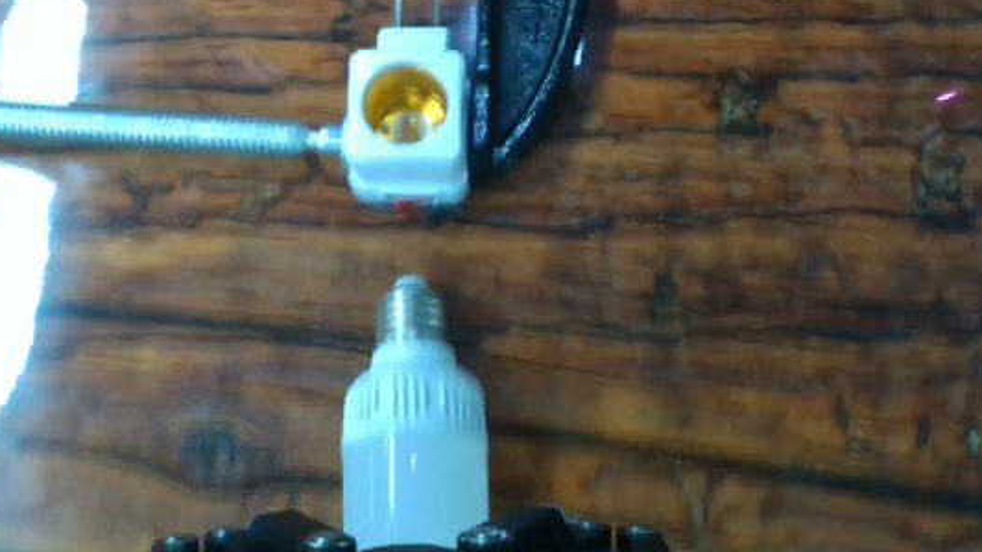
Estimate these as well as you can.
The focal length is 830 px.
The real-world width of the white socket block near column 399, row 172 is close to 4.0 cm.
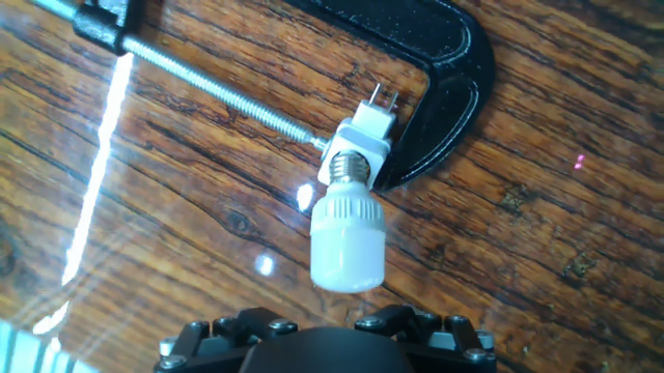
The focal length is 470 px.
The real-world width of the light bulb near column 347, row 213 is close to 4.7 cm.
